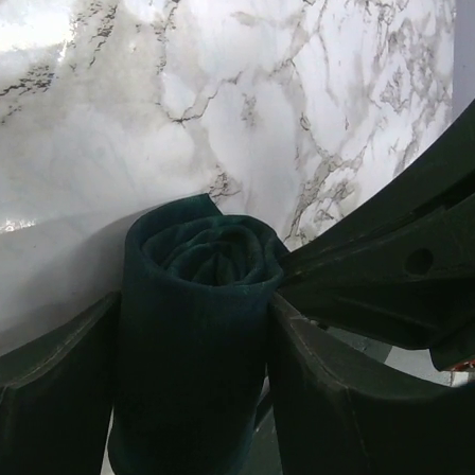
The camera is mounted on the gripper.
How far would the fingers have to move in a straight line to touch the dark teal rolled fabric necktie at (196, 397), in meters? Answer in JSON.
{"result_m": 0.036}
